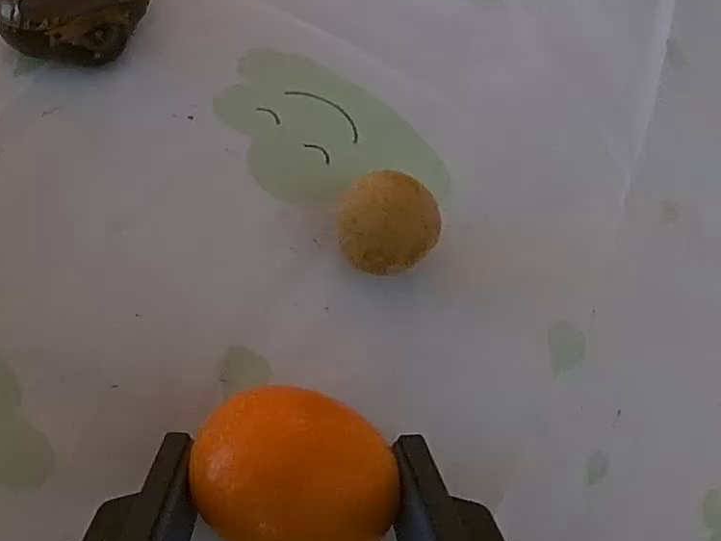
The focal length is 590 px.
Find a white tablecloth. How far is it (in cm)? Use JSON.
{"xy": [595, 55], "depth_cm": 17.0}
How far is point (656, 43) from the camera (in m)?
0.17
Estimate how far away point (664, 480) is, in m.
0.12
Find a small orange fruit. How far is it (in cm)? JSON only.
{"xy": [296, 474], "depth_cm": 9.9}
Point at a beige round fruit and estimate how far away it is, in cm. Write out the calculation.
Pixel: (390, 223)
Endpoints: (334, 222), (441, 222)
Size in pixels = 441 − 334 = 107 px
Real size ≈ 2.4 cm
Distance from the camera = focal length × real size ÷ size in pixels = 590 × 2.4 ÷ 107 = 13.2 cm
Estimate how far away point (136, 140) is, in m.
0.15
